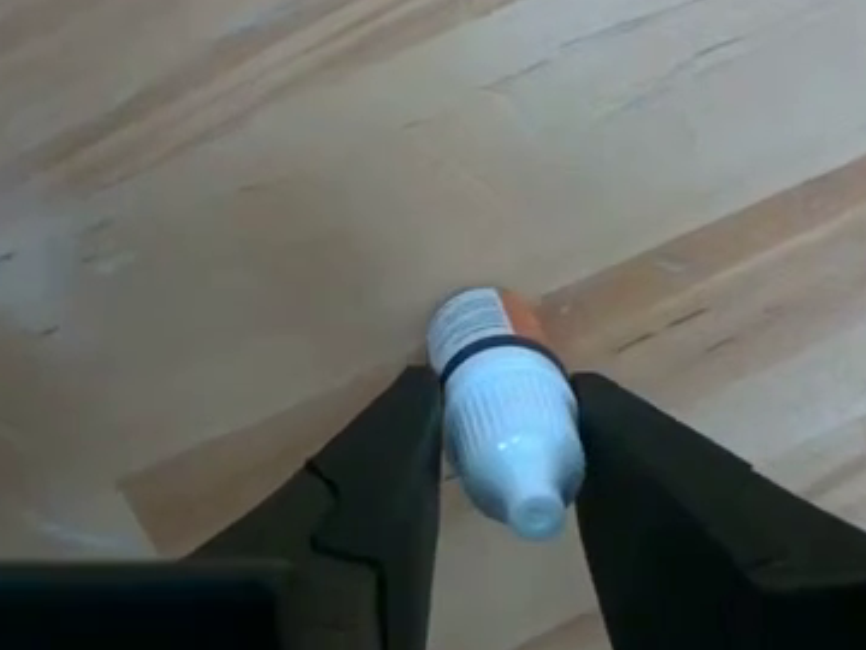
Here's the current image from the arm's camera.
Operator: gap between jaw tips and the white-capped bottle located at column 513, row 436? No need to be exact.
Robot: 2 centimetres
